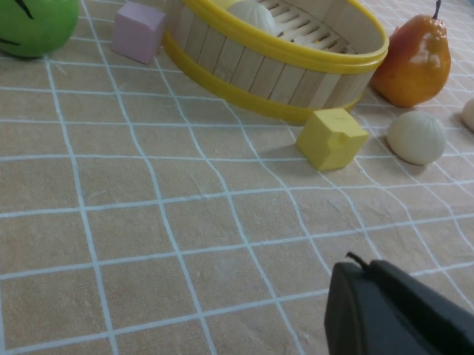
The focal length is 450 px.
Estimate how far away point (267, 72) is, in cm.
36.1
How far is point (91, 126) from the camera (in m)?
0.310
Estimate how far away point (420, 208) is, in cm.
35.7
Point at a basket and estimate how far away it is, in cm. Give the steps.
Location: (296, 73)
Edge pixels: (173, 61), (381, 61)
Size in pixels = 381 - 173 = 208 px
Physical size ≈ 18.1 cm
Depth = focal length * physical size / size in pixels = 450 * 18.1 / 208 = 39.2 cm
